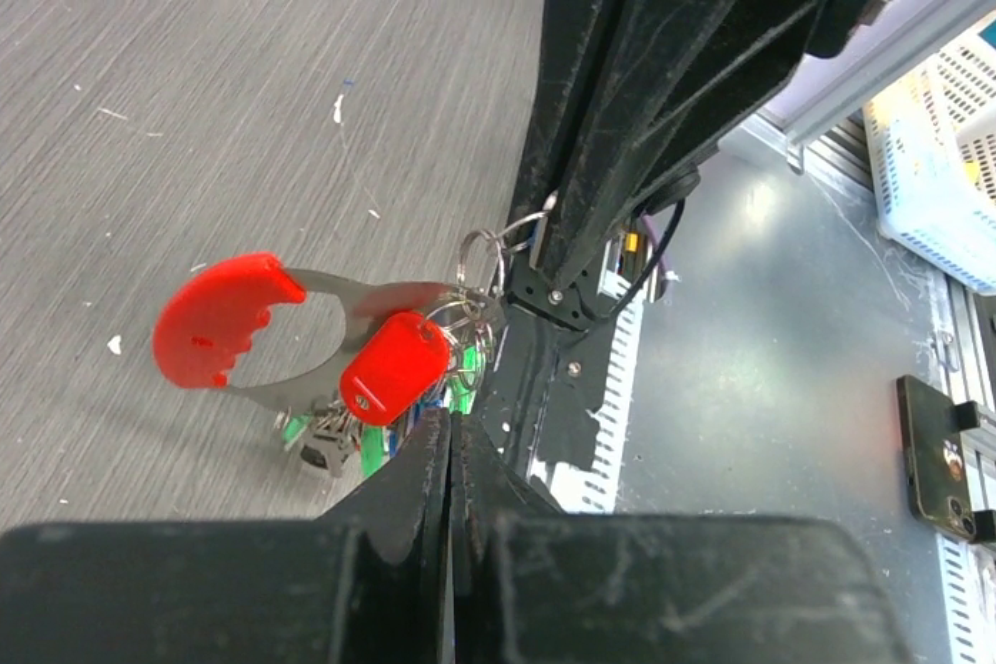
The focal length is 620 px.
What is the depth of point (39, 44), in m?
0.37
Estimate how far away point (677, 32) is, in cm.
10.6
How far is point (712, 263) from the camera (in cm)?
56.3
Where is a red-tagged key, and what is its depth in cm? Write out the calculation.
Location: (394, 364)
Edges: (366, 344), (423, 394)
Size in the image = √((423 − 366)² + (394 − 344)²) = 76 px
Physical size ≈ 2.3 cm
Depth = focal length × physical size ÷ size in the image = 620 × 2.3 ÷ 76 = 18.8 cm
